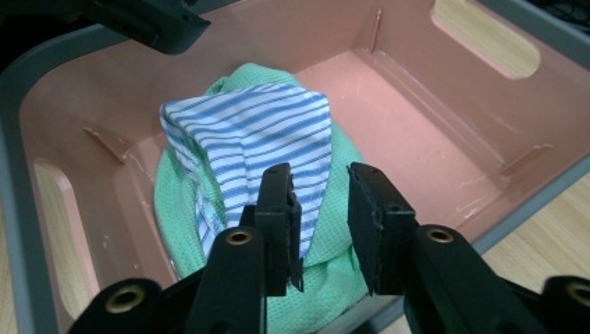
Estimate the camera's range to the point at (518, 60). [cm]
Roughly 19.5 cm.
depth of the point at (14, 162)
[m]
Its depth is about 0.122 m.
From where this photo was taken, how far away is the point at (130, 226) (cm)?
Depth: 19.4 cm.
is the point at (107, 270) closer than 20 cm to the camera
yes
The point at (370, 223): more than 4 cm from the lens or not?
yes
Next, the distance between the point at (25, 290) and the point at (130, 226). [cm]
About 10.1 cm.
